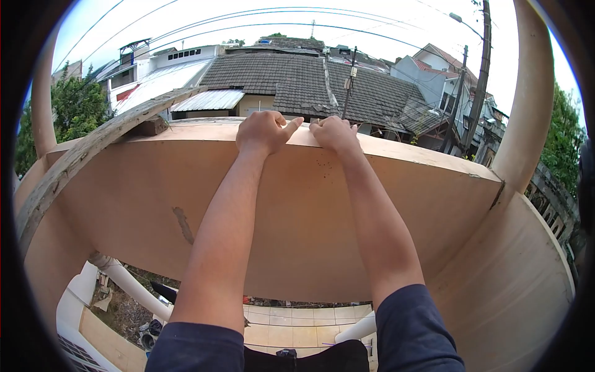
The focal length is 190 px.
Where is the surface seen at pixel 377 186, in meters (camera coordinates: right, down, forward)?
(0.128, 0.000, 0.313)

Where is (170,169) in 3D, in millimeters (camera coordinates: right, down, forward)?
(-363, -47, 423)

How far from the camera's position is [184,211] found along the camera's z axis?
0.509m

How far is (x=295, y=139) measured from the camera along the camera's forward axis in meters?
0.403

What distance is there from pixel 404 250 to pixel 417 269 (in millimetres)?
42

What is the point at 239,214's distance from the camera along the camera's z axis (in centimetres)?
24.2

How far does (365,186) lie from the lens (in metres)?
0.312

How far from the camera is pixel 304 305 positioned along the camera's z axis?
3342mm

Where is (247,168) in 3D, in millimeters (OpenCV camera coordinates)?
(-91, -30, 299)

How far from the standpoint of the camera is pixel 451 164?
469 millimetres

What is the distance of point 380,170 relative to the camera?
0.441m

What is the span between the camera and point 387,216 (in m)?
0.280

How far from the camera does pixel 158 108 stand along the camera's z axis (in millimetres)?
431
